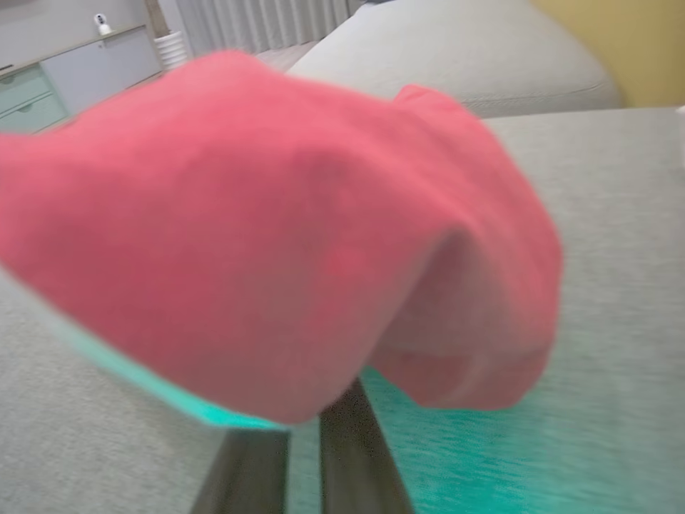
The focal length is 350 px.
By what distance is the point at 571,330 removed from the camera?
0.128 meters

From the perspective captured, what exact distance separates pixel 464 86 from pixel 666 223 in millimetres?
379

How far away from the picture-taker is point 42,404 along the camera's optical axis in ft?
0.457

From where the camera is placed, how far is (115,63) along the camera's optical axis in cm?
232.4

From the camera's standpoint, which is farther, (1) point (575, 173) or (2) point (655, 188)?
(1) point (575, 173)

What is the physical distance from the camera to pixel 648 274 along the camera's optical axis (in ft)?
0.467

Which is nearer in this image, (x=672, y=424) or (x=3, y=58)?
(x=672, y=424)

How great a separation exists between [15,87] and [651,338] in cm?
261.1

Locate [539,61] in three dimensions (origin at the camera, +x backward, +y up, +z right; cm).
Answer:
(-49.8, 25.2, 25.4)

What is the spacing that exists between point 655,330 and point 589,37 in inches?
27.50

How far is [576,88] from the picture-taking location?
46.2 centimetres

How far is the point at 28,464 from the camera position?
0.120m

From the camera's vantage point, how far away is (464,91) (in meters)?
0.478

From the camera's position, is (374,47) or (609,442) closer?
(609,442)

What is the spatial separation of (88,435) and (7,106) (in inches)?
95.78

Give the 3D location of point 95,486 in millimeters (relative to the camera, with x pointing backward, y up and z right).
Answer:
(-110, -83, -89)

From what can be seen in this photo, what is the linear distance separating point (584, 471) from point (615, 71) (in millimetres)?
607

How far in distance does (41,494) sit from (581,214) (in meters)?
0.257

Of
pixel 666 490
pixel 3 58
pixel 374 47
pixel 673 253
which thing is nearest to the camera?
pixel 666 490

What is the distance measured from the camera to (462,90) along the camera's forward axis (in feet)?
1.575

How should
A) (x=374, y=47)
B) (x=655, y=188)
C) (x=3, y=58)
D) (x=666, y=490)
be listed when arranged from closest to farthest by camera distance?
(x=666, y=490), (x=655, y=188), (x=374, y=47), (x=3, y=58)

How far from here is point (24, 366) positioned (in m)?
0.158

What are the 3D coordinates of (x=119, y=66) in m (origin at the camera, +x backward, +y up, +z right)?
(-2.348, 1.333, -1.545)
